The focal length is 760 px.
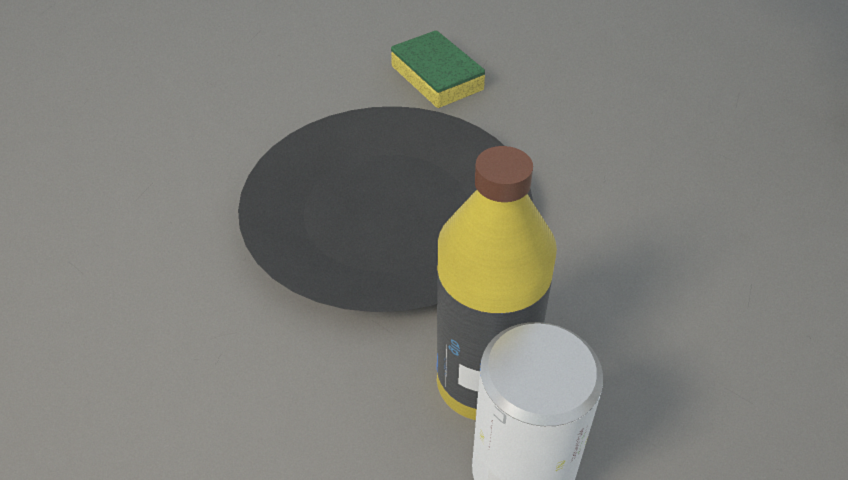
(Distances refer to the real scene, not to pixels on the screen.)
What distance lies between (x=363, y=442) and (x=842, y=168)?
0.504 meters

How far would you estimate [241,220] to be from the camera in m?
0.632

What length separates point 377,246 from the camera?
632 mm

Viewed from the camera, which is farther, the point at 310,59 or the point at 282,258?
the point at 310,59

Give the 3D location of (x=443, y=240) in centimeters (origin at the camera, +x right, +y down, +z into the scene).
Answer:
(1.1, 0.0, 43.9)

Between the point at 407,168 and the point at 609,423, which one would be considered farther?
the point at 407,168

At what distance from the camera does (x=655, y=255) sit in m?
0.628

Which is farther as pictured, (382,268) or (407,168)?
(407,168)

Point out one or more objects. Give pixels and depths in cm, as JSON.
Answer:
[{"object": "plate", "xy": [361, 205], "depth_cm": 66.5}, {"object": "bottle", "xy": [489, 271], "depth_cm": 41.9}]

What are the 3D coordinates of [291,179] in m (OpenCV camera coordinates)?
(-0.118, -0.054, 0.679)

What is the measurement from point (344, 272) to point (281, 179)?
0.121 m

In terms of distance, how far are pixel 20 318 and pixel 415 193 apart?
0.331m

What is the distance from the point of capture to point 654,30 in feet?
2.817

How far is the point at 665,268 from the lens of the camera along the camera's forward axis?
61.9 cm

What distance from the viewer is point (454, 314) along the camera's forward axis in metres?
0.454

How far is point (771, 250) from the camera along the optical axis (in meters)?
0.631

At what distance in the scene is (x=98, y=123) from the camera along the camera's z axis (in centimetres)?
75.2

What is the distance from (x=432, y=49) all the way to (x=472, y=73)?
0.191 ft
